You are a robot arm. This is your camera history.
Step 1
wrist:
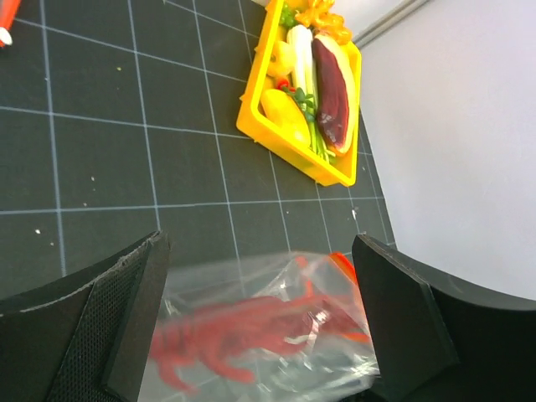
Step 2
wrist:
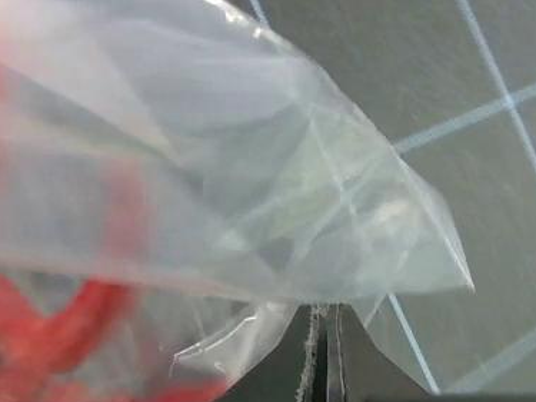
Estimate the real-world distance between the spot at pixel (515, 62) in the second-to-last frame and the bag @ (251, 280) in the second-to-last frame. ~64.8cm
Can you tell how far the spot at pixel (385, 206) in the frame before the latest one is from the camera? It's roughly 77.7cm from the lens.
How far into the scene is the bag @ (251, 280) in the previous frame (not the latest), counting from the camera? Estimated at 46.0cm.
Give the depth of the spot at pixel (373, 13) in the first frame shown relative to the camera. I'd estimate 79.3cm.
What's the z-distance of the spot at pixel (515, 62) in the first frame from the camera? About 62.7cm from the camera.
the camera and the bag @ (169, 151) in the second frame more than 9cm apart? yes
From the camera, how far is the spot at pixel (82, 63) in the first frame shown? Close to 38.8cm.
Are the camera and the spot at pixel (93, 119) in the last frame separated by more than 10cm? yes
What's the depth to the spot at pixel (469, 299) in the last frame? It's 24.2cm away.
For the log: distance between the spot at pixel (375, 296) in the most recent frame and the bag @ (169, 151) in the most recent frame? Approximately 10.0cm.
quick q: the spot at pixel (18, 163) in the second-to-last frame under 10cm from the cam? no
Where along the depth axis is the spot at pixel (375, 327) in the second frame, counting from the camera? Maybe 22.7cm.
